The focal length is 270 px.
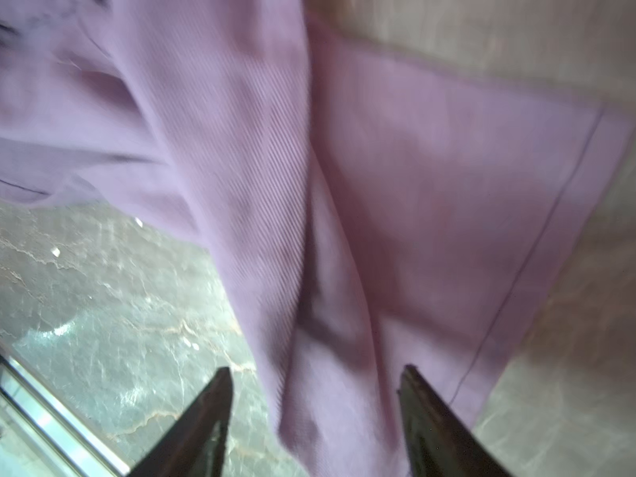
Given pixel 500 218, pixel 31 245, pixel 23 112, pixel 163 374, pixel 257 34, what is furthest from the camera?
pixel 31 245

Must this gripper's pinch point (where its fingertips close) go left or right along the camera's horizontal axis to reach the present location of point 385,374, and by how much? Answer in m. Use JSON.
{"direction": "right", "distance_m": 0.039}

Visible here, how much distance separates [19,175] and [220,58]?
0.256m

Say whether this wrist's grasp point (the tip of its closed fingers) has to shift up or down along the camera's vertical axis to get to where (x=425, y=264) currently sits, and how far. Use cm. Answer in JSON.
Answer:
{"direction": "up", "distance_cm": 3.7}

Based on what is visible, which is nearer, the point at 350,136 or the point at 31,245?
the point at 350,136

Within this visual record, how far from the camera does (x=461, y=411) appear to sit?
0.140 m

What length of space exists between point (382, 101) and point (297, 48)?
5.4 centimetres

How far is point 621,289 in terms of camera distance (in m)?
0.119

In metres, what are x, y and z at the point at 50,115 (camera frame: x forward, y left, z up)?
(0.141, 0.146, 0.063)

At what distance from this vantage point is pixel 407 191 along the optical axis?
139 mm

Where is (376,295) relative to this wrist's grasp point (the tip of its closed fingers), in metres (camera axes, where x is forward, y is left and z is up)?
(0.053, -0.034, 0.020)

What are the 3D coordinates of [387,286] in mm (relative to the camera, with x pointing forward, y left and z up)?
(147, -38, -24)

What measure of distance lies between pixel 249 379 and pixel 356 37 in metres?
0.202

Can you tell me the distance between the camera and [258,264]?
0.115 m

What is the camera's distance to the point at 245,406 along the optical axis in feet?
0.592

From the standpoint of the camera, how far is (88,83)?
13.4cm

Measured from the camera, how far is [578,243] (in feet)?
0.398

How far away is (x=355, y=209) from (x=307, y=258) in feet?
0.136

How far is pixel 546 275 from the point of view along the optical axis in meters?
0.126

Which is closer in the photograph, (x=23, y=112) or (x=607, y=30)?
(x=607, y=30)

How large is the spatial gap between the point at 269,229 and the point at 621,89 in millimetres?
157

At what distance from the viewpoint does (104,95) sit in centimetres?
13.1

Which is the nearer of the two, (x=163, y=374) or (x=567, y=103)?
(x=567, y=103)

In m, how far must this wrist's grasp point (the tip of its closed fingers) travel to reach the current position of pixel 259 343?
0.036

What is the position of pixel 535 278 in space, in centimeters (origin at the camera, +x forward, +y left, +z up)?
(12.7, -10.1, -1.7)

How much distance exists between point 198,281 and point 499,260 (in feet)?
0.596

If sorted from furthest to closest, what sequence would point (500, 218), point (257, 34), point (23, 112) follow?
point (23, 112) → point (500, 218) → point (257, 34)
